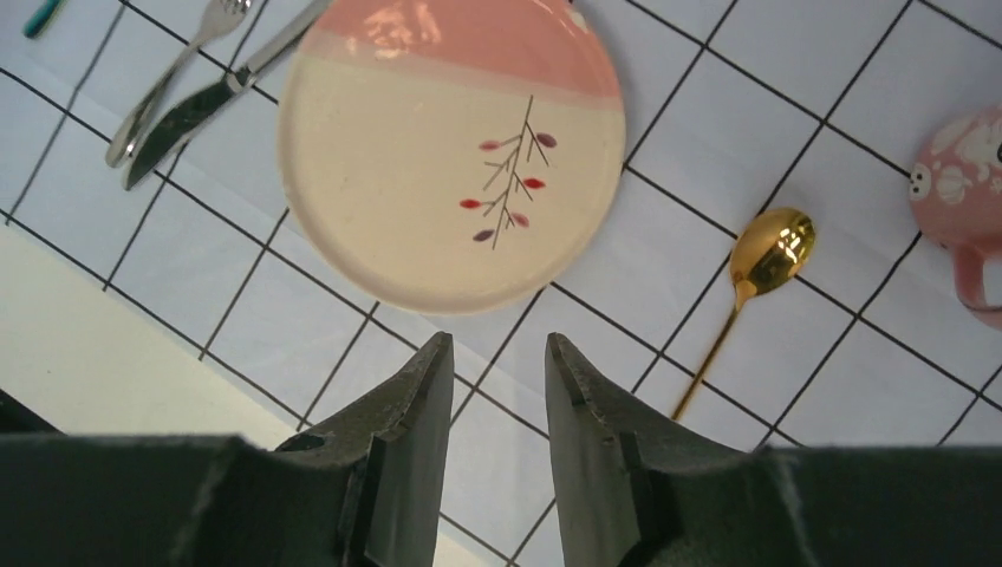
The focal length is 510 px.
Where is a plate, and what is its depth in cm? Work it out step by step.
Position in the image: (454, 124)
Endpoints: (278, 157), (622, 157)
Size in pixels = 622 - 278 = 344 px
Physical size ≈ 20.8 cm
Depth = focal length * physical size / size in pixels = 510 * 20.8 / 344 = 30.8 cm
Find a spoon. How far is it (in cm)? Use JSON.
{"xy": [774, 247], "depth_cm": 27.7}
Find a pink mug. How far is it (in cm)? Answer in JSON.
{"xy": [955, 188], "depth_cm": 25.1}
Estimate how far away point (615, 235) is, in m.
0.308
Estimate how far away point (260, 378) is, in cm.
33.6
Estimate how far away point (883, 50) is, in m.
0.288
